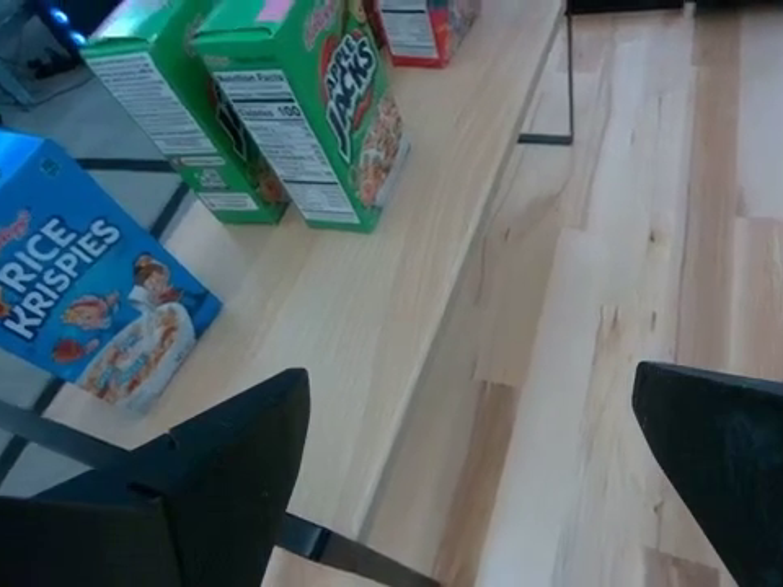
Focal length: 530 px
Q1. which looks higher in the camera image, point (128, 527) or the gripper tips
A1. the gripper tips

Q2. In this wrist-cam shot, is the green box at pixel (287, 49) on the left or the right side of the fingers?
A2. left

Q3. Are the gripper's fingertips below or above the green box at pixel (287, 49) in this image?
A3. below

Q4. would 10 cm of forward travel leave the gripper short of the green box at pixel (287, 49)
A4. yes

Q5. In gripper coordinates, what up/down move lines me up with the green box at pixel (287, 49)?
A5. up 7.7 cm

